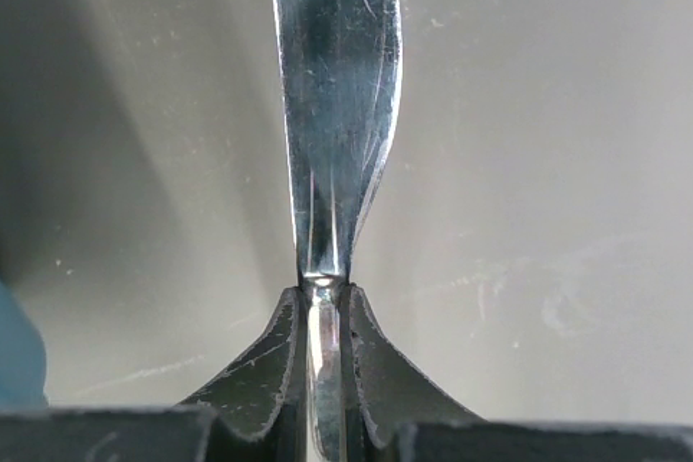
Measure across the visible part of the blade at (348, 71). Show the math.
True size ~ 2.7 cm
Edges: (281, 78), (402, 66)
Size in the image = sqrt((402 - 281)**2 + (78 - 66)**2) = 122 px
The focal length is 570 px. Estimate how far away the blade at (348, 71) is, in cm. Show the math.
Distance from the camera = focal length * true size / size in the image = 570 * 2.7 / 122 = 12.6 cm
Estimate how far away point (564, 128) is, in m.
0.200
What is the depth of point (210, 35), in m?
0.172
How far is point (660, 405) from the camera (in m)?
0.286
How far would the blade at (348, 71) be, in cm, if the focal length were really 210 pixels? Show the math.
Distance from the camera = focal length * true size / size in the image = 210 * 2.7 / 122 = 4.6 cm
